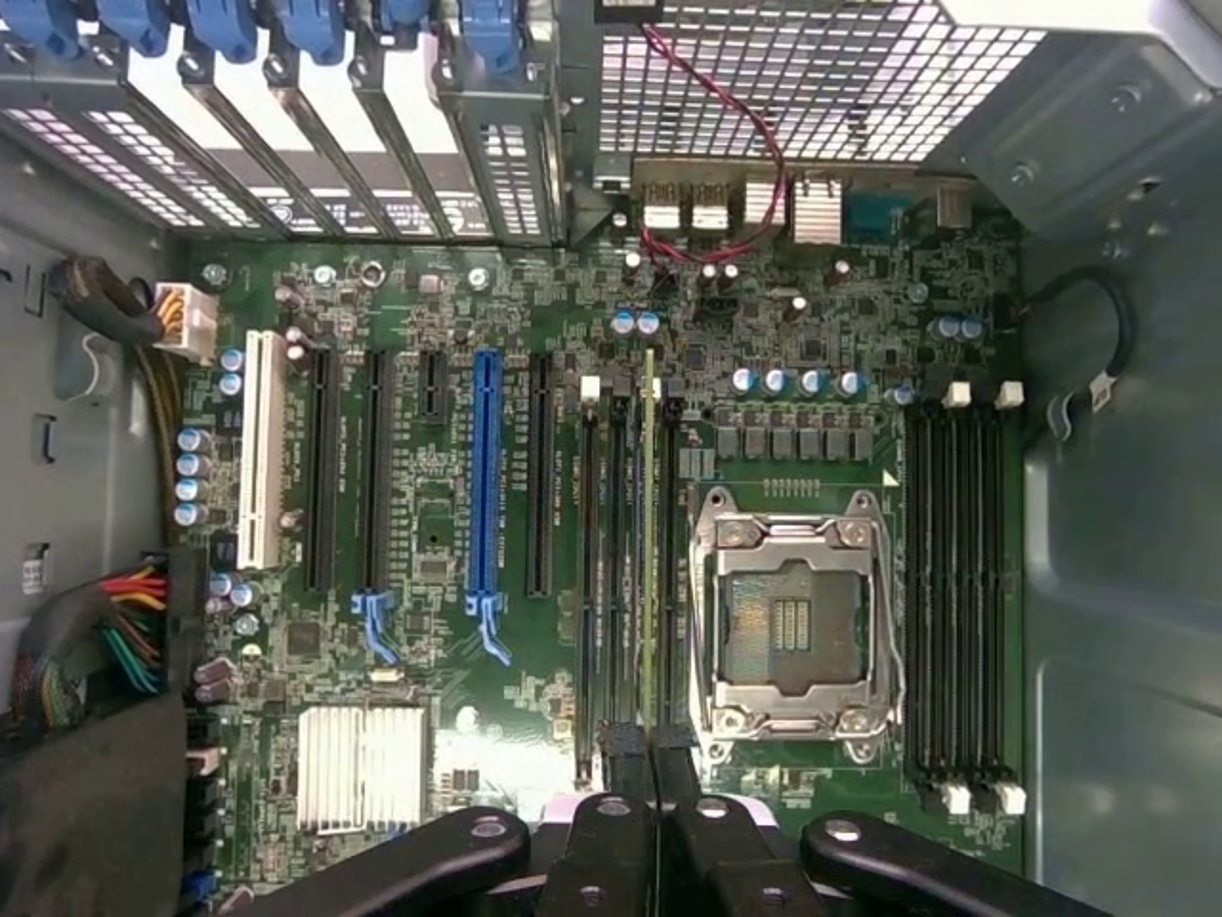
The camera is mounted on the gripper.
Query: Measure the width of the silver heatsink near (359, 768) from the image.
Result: 45 millimetres.
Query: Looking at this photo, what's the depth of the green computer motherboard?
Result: 285 millimetres.
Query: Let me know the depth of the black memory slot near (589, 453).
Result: 289 millimetres.
